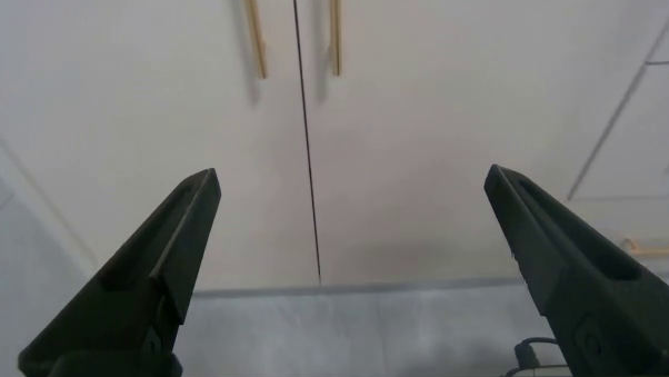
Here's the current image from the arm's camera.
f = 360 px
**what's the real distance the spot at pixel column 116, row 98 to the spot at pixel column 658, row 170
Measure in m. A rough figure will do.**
Just about 0.75 m.

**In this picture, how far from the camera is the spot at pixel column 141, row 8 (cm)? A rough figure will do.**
Looks like 35 cm.

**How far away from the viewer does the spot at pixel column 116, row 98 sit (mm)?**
About 420 mm.

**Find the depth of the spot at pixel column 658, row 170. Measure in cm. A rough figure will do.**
Somewhere near 55 cm.

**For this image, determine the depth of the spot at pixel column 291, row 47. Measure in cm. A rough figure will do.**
That's 39 cm.

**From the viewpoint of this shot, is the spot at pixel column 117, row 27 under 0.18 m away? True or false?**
False

